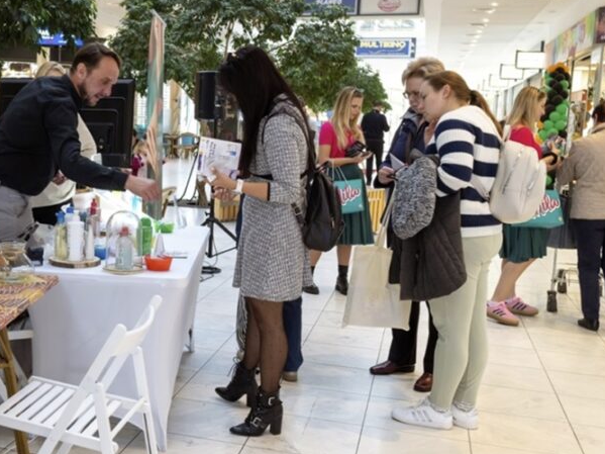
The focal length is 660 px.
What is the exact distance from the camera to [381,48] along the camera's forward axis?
1664 centimetres

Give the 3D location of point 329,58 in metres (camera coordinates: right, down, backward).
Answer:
(0.34, -2.11, -8.26)

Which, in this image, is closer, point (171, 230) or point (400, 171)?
point (400, 171)

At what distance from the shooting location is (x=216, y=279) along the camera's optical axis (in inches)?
207

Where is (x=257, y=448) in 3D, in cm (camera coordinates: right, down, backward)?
(-18, 85, -256)

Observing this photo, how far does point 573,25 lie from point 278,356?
1164 cm

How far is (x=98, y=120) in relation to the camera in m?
3.86

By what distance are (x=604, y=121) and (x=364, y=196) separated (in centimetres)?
166

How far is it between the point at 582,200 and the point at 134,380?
10.1 ft

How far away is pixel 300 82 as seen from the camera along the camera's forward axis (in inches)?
326

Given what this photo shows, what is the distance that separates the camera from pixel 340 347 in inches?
151

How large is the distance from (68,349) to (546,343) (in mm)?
2895

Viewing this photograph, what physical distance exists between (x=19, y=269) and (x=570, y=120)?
11634mm

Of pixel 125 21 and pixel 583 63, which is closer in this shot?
pixel 125 21

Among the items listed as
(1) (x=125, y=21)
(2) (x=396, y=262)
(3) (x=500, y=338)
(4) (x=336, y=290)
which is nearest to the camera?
(2) (x=396, y=262)

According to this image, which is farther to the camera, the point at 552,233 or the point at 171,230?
the point at 552,233

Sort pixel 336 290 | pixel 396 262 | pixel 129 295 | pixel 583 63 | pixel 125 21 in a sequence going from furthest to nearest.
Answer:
pixel 583 63 → pixel 125 21 → pixel 336 290 → pixel 396 262 → pixel 129 295

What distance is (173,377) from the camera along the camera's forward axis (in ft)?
8.66

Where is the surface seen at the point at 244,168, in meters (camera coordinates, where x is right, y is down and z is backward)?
(-0.22, -0.22, -2.47)

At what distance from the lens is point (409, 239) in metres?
2.65

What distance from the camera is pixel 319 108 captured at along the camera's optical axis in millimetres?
12834

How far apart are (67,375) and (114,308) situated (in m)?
0.35

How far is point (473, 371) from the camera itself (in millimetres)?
2781
